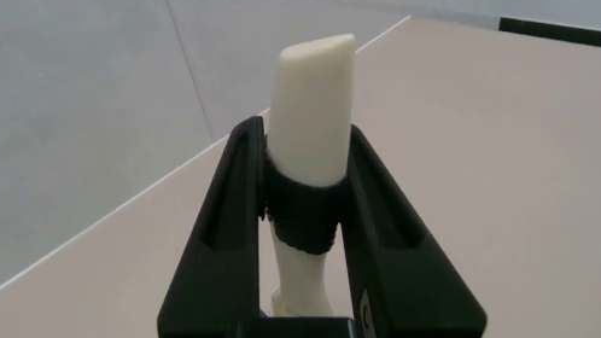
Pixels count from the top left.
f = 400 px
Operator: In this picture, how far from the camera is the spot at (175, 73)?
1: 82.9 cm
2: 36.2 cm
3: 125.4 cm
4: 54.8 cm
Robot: 4: 54.8 cm
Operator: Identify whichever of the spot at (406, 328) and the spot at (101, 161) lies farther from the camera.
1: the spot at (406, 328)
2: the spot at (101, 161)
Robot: 2: the spot at (101, 161)
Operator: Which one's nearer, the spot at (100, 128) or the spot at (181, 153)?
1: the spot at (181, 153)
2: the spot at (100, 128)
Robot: 2: the spot at (100, 128)
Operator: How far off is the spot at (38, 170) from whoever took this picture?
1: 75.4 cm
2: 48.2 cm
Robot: 2: 48.2 cm
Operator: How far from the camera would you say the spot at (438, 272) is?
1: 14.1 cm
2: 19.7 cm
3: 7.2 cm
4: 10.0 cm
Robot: 3: 7.2 cm
